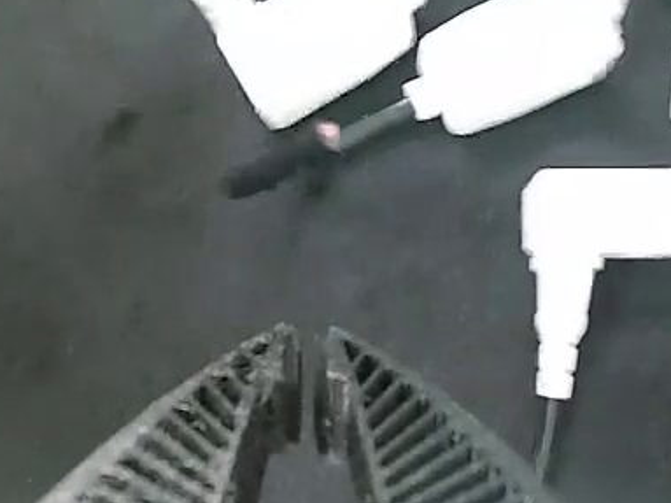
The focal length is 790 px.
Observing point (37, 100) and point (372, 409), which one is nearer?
point (372, 409)

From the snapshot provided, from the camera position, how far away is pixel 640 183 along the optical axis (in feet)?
0.638

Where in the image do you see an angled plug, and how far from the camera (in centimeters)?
[633,216], 19.4 centimeters

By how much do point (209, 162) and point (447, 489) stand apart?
158 millimetres

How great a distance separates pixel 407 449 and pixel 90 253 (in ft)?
0.496

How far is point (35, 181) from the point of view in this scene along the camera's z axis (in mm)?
237

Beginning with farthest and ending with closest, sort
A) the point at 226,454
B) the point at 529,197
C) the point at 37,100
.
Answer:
the point at 37,100 > the point at 529,197 > the point at 226,454

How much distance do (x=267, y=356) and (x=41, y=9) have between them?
0.173 metres

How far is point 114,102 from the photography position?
0.790ft

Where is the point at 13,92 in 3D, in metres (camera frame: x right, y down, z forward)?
(-0.097, -0.048, 0.244)

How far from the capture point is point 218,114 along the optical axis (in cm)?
23.7

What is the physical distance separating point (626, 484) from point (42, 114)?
0.195 metres

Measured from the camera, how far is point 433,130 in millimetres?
230

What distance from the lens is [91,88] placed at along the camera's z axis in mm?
242

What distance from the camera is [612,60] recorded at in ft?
0.705

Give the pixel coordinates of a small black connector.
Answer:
(277, 169)

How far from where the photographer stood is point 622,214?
0.636ft

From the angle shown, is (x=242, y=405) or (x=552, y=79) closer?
(x=242, y=405)

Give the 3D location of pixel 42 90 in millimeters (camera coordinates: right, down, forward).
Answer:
(-88, -49, 243)
